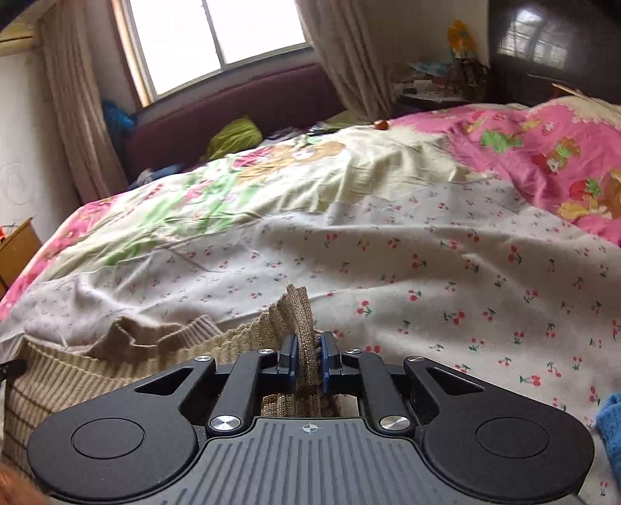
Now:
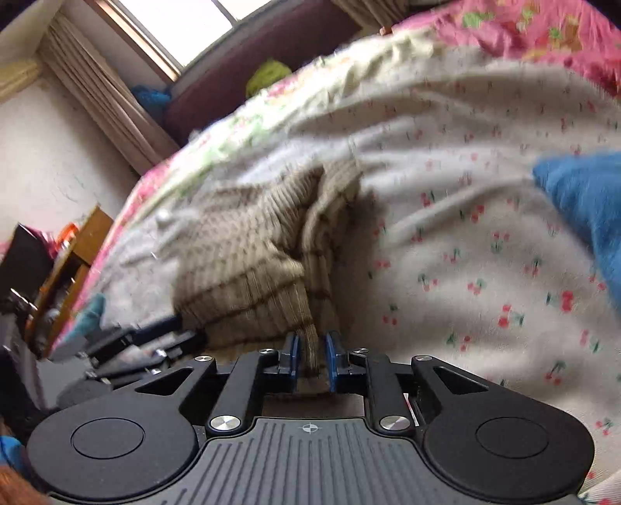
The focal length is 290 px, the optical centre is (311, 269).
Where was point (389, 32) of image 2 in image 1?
[385, 126]
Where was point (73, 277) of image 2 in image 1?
out of view
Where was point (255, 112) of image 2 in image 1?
[217, 179]
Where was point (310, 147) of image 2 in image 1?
[292, 276]
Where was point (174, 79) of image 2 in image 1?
[144, 104]
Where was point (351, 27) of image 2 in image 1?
[336, 105]
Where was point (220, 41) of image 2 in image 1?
[204, 79]
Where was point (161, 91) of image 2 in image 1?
[129, 113]
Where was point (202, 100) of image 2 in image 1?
[164, 138]
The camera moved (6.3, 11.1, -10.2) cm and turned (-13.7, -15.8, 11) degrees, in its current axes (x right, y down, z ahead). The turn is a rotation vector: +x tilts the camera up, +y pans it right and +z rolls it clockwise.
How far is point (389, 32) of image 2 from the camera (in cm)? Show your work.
Same point in image 1: (385, 126)
Lens distortion: too large to triangulate
Depth ≈ 69.3 cm
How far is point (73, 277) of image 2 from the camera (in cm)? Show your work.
Same point in image 1: out of view, so can't triangulate
Depth ≈ 122.1 cm
